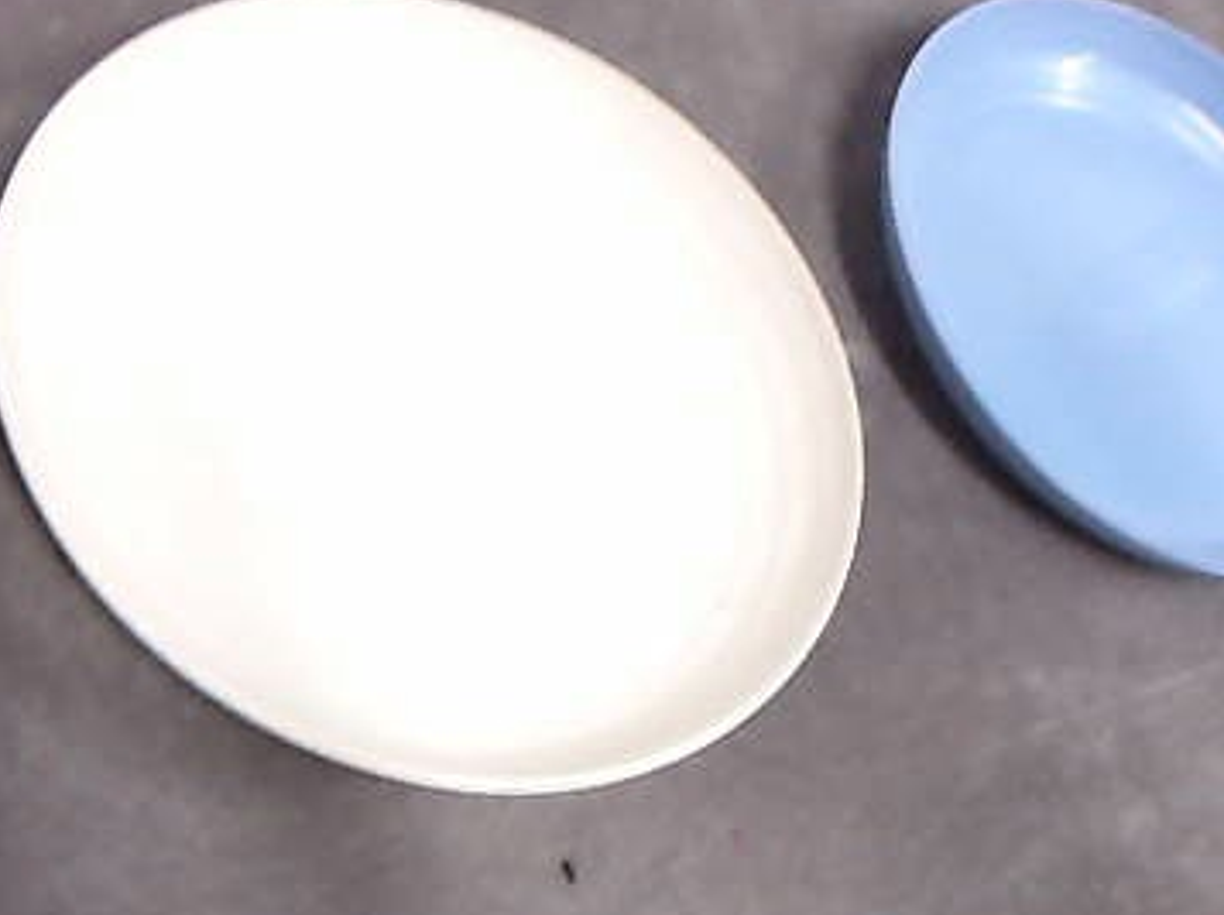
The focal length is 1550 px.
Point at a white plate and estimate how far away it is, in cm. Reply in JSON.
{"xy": [423, 382], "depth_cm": 37.0}
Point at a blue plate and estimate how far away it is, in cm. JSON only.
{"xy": [1160, 279], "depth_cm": 49.6}
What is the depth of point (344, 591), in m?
0.338
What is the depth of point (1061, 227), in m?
0.484
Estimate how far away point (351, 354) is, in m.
0.366
